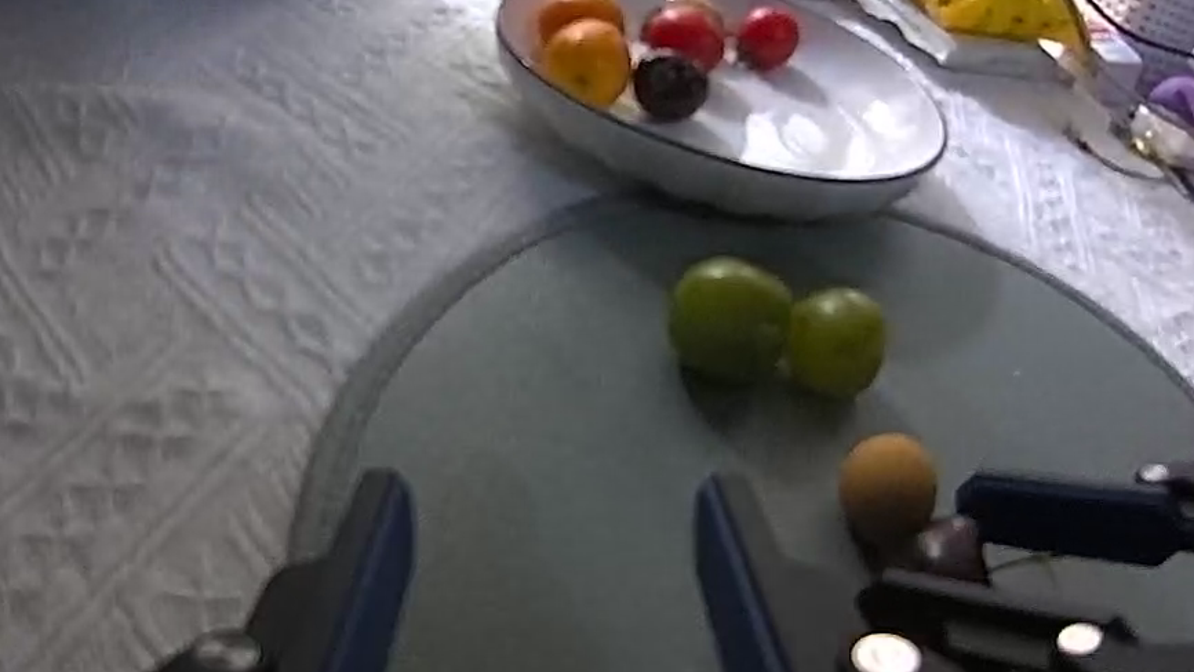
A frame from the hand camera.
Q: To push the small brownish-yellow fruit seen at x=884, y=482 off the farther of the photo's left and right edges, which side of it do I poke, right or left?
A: right
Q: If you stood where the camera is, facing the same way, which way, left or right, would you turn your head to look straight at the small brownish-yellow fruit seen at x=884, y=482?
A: right
